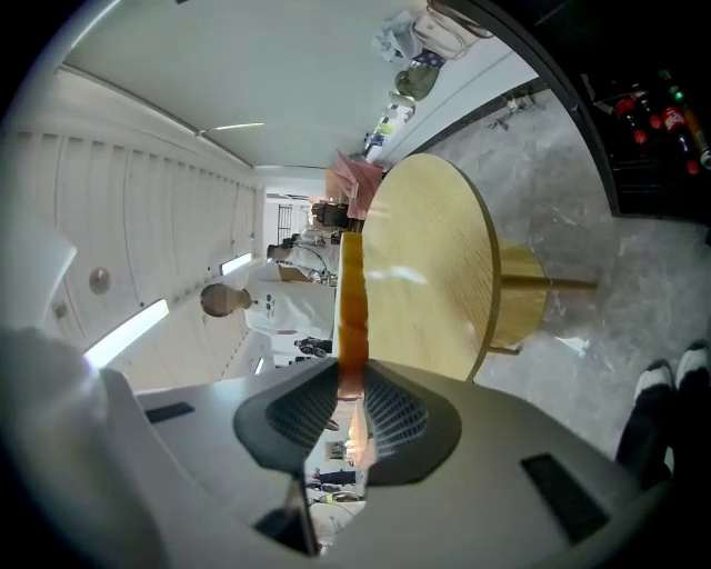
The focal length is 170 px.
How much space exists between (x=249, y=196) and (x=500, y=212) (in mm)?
4526

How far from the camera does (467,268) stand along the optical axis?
165 millimetres

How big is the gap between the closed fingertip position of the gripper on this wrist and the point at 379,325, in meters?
0.318

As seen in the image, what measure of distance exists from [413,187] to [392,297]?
22.4 centimetres

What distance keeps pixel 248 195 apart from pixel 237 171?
925mm

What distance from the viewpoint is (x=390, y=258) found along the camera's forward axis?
1.222ft

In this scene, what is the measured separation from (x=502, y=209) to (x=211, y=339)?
12.879 ft

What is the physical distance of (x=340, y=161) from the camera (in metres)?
1.686

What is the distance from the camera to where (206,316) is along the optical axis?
221.6cm

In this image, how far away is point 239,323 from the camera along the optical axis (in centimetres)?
338.7

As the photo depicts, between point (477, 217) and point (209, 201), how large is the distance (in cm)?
334.0

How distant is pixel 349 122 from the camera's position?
1.280 metres

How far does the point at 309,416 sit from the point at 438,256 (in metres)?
0.225

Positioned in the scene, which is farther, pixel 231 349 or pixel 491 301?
pixel 231 349

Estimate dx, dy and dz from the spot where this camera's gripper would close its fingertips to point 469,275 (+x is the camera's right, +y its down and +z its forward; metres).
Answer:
(0.134, -0.057, 0.055)

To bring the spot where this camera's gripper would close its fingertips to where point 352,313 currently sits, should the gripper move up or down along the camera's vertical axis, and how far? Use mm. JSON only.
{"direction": "up", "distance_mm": 30}

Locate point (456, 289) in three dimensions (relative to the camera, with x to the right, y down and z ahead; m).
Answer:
(0.121, 0.013, 0.180)

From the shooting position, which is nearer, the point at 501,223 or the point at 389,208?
the point at 389,208

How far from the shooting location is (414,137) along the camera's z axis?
112.3 centimetres

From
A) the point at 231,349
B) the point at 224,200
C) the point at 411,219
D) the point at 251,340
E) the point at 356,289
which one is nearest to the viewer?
the point at 356,289

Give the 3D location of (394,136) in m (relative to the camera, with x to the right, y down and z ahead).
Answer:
(0.358, -1.238, 1.169)

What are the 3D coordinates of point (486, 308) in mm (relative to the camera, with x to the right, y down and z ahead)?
(130, 29, 138)

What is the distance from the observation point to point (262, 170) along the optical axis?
2783 mm

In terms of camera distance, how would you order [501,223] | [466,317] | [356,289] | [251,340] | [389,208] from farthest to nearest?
[251,340], [501,223], [389,208], [466,317], [356,289]

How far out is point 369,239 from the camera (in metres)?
0.543

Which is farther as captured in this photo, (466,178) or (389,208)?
(389,208)

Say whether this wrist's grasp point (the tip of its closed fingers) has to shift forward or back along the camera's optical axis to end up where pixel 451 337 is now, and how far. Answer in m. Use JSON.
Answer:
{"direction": "forward", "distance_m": 0.073}
